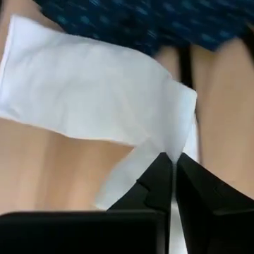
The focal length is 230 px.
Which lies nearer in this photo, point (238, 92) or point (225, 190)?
point (225, 190)

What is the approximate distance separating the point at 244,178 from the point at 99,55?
153 millimetres

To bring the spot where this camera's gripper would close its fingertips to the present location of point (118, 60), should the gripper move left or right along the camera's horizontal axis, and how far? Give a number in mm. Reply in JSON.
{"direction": "left", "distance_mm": 30}

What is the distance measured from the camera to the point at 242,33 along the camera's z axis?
0.594 ft

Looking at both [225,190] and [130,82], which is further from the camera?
[130,82]

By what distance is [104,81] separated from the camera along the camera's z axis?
0.172 metres

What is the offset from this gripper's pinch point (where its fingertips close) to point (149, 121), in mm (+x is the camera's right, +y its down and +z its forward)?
(-8, -23, 57)

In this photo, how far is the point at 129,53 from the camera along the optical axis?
17.0 cm

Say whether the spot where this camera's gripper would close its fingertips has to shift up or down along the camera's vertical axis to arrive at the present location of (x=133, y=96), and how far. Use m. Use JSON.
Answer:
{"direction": "up", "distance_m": 0.040}

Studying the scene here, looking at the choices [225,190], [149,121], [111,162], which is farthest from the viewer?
[111,162]

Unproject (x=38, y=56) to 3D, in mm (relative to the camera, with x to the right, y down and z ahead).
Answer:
(-64, -52, 177)

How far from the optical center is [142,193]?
0.222 feet

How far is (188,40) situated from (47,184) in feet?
0.528

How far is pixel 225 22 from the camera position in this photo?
0.169 m

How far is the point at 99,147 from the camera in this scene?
0.192 meters

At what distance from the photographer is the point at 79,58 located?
17.3 centimetres

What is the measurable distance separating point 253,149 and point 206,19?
11.2cm

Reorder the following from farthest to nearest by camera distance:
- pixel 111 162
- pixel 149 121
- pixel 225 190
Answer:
1. pixel 111 162
2. pixel 149 121
3. pixel 225 190

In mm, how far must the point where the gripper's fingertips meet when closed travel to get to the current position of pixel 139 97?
73

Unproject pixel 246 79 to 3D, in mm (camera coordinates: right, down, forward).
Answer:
(101, -40, 183)

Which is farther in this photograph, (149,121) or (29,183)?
(29,183)

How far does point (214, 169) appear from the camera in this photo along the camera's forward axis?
0.185m

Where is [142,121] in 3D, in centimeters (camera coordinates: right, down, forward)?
(1.1, -0.4, 16.8)

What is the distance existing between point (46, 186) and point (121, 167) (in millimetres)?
64

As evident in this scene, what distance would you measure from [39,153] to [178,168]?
141mm

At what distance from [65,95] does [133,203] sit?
5.20 inches

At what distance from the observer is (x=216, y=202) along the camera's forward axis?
0.192 feet
